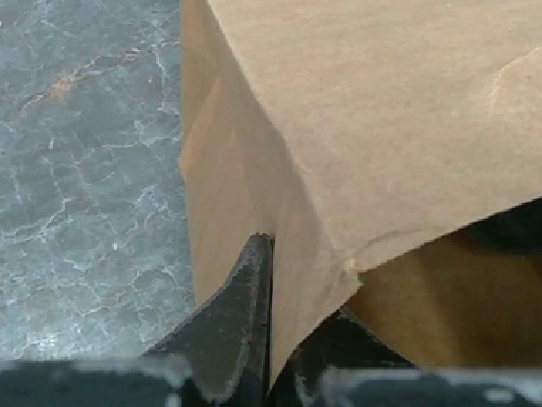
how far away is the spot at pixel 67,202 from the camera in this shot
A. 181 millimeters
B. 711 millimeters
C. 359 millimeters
C. 359 millimeters
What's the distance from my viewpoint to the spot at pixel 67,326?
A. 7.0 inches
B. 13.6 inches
B. 13.6 inches
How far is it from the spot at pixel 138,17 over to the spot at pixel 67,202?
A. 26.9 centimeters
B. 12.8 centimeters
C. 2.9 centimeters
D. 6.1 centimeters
B. 12.8 centimeters
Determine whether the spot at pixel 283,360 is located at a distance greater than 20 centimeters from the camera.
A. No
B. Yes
A. No
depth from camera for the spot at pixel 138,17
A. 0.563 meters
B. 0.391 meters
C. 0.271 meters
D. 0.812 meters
B. 0.391 meters
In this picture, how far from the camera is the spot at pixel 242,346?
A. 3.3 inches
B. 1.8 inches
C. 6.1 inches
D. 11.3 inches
A. 3.3 inches
